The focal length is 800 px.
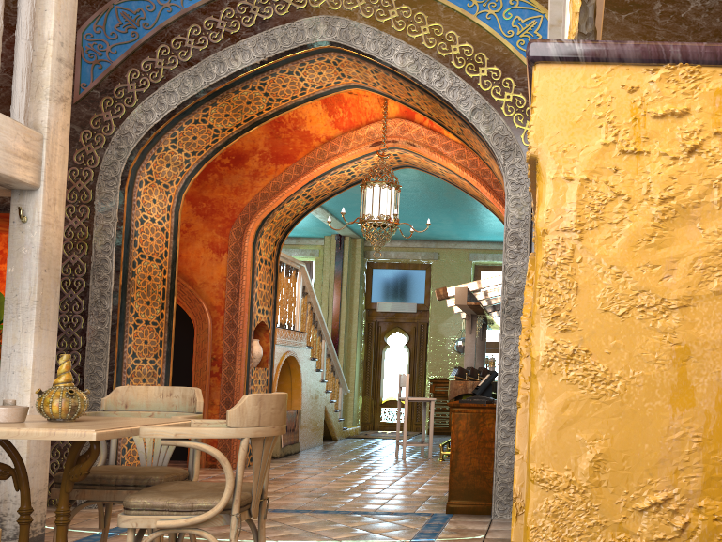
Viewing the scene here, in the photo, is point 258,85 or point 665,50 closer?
point 665,50

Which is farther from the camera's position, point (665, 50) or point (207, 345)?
point (207, 345)

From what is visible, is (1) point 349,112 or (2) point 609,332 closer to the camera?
(2) point 609,332

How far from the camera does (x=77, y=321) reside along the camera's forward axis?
27.1ft

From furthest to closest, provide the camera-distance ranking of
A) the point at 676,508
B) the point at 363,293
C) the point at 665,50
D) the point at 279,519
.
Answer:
the point at 363,293 → the point at 279,519 → the point at 665,50 → the point at 676,508

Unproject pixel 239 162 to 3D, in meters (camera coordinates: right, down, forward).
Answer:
(-1.58, -1.43, 11.60)

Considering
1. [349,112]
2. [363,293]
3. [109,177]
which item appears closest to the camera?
[109,177]

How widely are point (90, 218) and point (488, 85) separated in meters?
3.92

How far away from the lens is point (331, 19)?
8.02 meters

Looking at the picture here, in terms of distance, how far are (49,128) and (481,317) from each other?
820 centimetres

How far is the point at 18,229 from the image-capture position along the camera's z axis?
6.08m

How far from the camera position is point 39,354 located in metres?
6.01

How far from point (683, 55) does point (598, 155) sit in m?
0.27

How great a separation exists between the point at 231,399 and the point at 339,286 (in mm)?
7593

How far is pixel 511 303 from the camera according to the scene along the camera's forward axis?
727 cm

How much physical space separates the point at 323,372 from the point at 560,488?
45.0 feet

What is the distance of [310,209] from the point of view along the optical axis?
1239 cm

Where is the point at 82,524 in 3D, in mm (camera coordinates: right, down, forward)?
(-2202, 2092, 7041)

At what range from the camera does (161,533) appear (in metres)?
3.98

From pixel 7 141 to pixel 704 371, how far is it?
17.1 ft

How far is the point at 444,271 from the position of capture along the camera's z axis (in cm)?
1865

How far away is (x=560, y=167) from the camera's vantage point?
5.40 feet

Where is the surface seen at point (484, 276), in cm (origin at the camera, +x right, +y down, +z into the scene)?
(284, 11, 1855)
